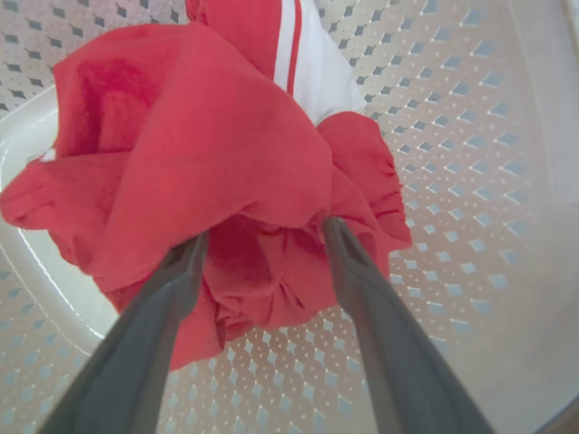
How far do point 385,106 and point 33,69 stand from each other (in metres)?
0.207

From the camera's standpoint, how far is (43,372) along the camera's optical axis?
158 mm

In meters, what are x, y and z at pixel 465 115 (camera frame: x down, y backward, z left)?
(-0.052, -0.155, -0.090)

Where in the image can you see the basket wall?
[462,151]

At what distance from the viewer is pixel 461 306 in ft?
0.499

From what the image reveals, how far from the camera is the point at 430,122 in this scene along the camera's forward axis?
0.175 meters

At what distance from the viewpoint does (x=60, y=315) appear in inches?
7.31

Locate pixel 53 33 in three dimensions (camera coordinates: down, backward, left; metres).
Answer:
(-0.091, -0.135, 0.116)

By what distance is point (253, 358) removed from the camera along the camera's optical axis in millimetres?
176

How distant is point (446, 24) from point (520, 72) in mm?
40

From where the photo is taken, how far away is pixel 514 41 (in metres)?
0.118

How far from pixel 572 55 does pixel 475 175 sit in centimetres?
7.0

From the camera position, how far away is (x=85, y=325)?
198 mm

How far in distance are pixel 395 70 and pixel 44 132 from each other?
0.734 feet

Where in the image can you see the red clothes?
(202, 139)

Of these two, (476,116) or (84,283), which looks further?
(84,283)

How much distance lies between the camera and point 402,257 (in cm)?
19.7
